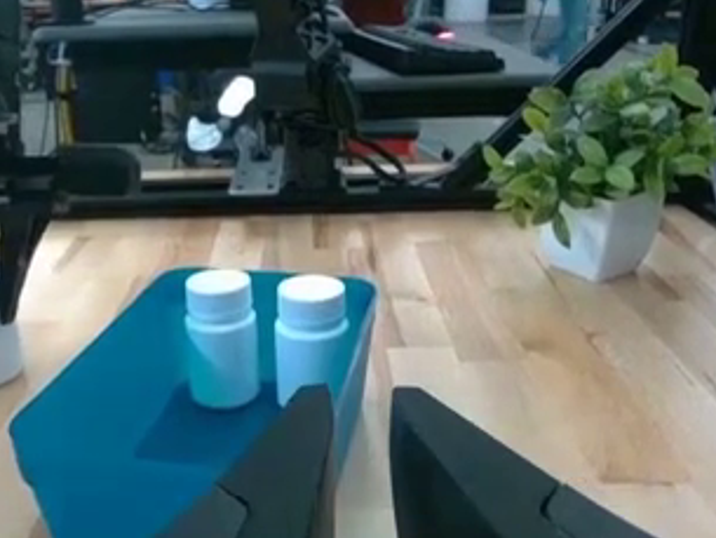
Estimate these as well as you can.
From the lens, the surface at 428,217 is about 0.742 m away.
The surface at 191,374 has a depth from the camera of 0.434 m.
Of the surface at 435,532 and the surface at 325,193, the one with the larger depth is the surface at 325,193.
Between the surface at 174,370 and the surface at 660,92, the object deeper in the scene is the surface at 660,92.
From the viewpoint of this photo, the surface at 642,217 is 0.595 m away.
